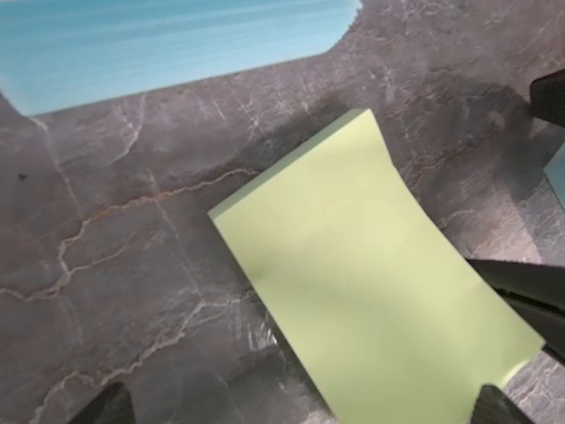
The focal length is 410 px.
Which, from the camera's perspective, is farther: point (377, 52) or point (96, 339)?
point (377, 52)

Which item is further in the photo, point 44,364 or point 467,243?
point 467,243

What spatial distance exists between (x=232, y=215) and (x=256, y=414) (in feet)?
0.179

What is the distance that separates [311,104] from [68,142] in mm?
64

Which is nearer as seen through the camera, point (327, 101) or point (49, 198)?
point (49, 198)

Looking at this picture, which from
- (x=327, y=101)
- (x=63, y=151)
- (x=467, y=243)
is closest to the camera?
(x=63, y=151)

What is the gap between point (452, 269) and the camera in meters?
0.107

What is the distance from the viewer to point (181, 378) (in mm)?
112

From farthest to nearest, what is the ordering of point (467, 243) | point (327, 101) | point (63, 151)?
point (467, 243) > point (327, 101) > point (63, 151)

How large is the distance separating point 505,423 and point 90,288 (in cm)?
9.3

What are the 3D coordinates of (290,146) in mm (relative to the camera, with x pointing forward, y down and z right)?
(117, -18, 3)

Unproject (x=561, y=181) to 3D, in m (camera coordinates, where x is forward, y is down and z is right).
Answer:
(0.153, -0.012, 0.108)

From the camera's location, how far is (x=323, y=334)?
4.21 inches

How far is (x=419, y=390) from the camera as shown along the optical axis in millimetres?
102

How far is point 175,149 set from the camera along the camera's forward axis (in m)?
0.106

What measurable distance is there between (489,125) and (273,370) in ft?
0.353

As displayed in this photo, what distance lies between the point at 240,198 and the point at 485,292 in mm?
67

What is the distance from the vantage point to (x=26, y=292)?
97 millimetres

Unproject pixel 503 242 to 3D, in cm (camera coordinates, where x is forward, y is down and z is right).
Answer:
(15.0, 1.0, 8.3)

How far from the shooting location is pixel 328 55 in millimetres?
118

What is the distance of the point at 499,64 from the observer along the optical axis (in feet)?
0.466

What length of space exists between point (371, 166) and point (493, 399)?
0.058 meters

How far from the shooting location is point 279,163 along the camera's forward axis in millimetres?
114
